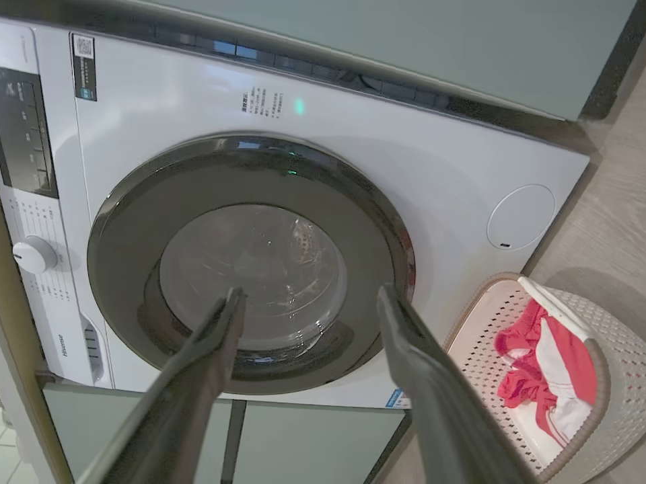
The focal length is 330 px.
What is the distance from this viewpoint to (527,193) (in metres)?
0.509

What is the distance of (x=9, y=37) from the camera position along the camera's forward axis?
0.333 meters

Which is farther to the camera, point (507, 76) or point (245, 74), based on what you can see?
point (507, 76)

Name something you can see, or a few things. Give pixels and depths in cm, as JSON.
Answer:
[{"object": "door", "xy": [128, 236], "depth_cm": 43.4}]

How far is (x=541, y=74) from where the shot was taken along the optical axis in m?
0.429

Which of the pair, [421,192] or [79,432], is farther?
[79,432]

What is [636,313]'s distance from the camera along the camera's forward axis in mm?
429

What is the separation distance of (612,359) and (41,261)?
0.722 metres

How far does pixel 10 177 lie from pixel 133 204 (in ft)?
0.604

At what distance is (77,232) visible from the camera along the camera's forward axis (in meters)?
0.451

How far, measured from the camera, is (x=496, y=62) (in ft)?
1.357

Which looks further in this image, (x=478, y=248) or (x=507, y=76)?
(x=478, y=248)

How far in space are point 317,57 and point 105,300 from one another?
452 millimetres

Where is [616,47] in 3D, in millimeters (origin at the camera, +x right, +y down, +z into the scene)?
(387, -257, 428)

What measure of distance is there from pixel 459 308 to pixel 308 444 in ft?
1.595

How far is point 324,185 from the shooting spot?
1.363 feet

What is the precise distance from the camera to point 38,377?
0.566 metres

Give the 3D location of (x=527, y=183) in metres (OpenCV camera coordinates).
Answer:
(0.307, -0.088, 0.501)
